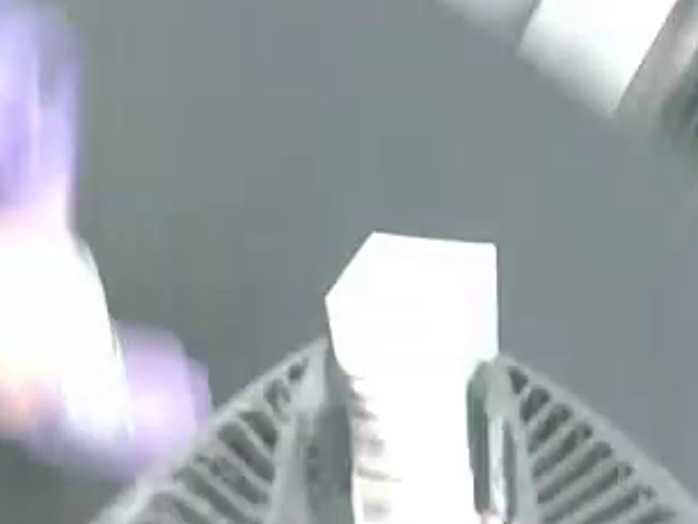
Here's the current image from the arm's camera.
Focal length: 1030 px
camera depth of pixel 472,131: 421 mm
relative depth pixel 527,314 wrt pixel 12,504: 77 mm
pixel 527,314 distance from pixel 644,376: 53 mm
camera depth of pixel 644,376: 389 mm
pixel 566,330 range from camera: 388 mm
distance from camera to pixel 474,101: 429 mm
